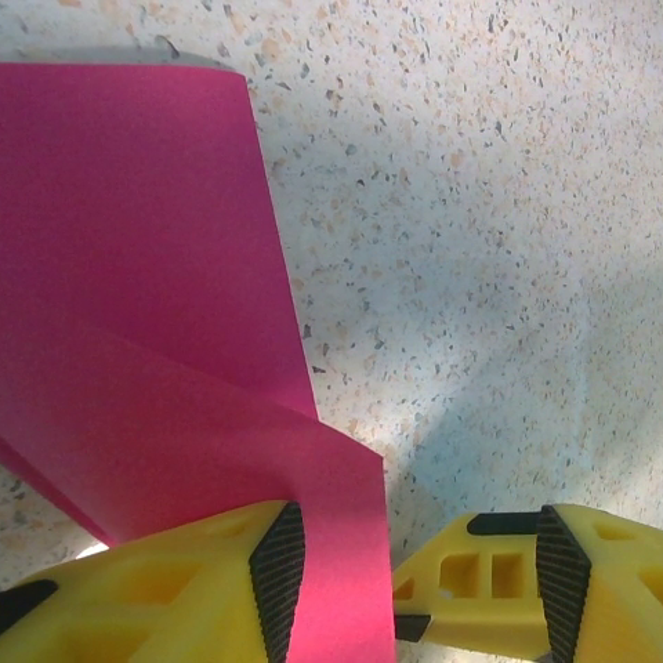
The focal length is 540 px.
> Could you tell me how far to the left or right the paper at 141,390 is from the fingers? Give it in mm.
46 mm left
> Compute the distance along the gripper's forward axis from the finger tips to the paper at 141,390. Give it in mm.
6 mm
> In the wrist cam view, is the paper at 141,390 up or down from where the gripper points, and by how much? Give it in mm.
24 mm up
